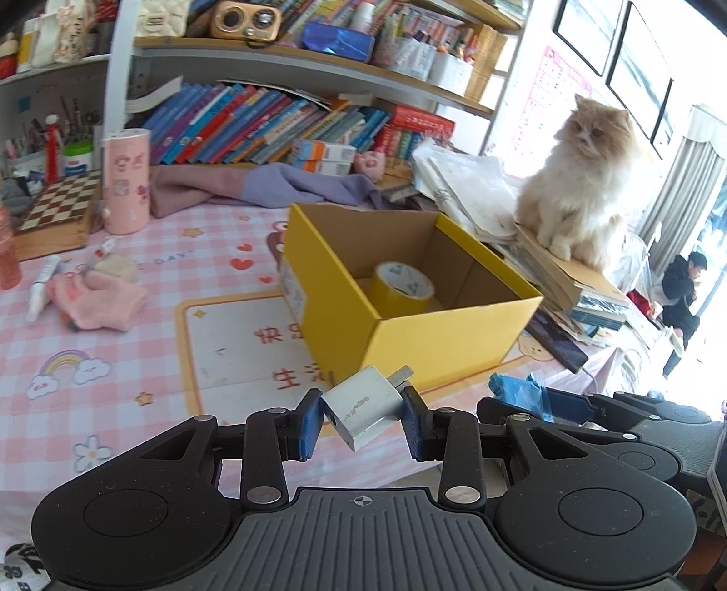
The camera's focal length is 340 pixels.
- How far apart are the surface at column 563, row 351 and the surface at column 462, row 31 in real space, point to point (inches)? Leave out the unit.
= 34.3
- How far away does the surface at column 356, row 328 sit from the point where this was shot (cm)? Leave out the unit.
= 27.3
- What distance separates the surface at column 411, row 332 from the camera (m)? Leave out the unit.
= 0.272
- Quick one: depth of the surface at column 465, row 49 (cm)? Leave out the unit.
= 63.7
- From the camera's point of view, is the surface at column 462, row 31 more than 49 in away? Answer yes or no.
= No
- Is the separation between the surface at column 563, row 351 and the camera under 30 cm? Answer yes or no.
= No
